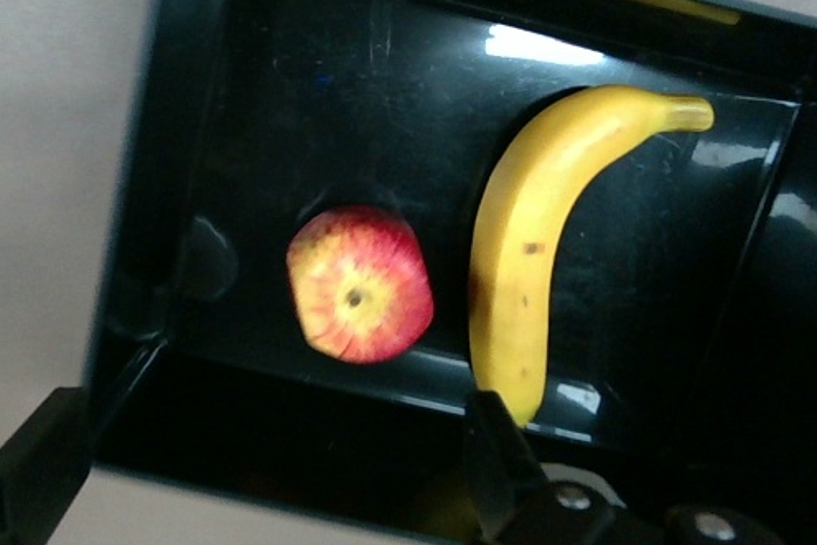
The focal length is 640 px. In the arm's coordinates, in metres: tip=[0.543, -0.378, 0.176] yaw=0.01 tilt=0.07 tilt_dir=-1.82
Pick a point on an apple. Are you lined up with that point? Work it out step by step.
Apple: at (358, 284)
Where the gripper would land: (298, 282)
Error right in the image ≈ 0.027 m
Error up in the image ≈ 0.001 m
Image right, in the arm's axes = (cos(yaw), sin(yaw)) = (cos(0.01), sin(0.01)) = (1.000, 0.010)
Image up, in the arm's axes = (-sin(yaw), cos(yaw)) = (-0.010, 1.000)
Move = error right * image right + error up * image up = 0.027 * (1.000, 0.010) + 0.001 * (-0.010, 1.000) = (0.027, 0.001) m
New position = tip + move = (0.543, -0.378) + (0.027, 0.001) = (0.570, -0.377) m
Length of the move = sqrt(0.027^2 + 0.001^2) = 0.027 m
Lined up (within 0.02 m)? 0.027 >= 0.02, so no
